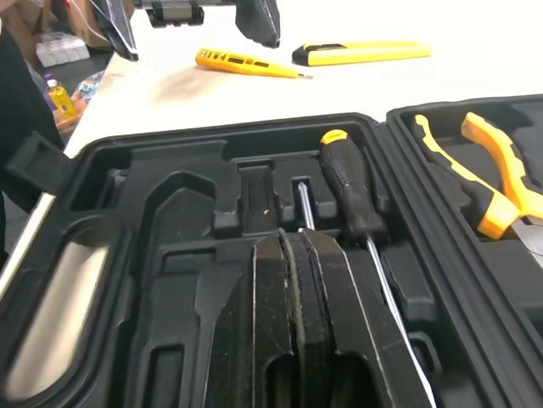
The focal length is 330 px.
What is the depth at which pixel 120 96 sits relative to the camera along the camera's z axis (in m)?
0.321

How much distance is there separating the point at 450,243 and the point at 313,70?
0.784ft

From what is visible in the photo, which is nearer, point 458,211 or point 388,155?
point 458,211

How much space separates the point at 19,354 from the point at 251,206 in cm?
11.9

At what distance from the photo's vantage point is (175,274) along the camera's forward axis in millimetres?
164

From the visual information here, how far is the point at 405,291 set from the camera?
13.8 cm

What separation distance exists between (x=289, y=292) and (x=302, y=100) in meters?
0.250

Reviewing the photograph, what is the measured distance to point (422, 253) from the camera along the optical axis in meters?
0.146

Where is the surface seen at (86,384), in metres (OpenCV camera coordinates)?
(-0.066, 0.064, 0.118)

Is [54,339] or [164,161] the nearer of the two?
[54,339]

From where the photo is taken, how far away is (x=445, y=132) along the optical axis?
217mm

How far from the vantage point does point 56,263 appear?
0.512 feet

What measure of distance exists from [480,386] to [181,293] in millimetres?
122

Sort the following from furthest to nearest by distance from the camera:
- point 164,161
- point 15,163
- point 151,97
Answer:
point 151,97 → point 164,161 → point 15,163

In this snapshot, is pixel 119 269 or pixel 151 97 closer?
pixel 119 269

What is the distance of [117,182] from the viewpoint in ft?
0.714

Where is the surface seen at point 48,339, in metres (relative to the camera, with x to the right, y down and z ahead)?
(-0.095, 0.057, 0.140)

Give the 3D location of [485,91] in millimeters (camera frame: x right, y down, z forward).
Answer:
(181, -95, 279)

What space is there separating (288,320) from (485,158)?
0.587ft

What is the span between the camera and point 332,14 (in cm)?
43.6

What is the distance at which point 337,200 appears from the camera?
17.8 centimetres

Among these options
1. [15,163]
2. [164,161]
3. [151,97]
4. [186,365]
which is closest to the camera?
[186,365]

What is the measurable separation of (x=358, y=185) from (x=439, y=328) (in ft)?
0.257
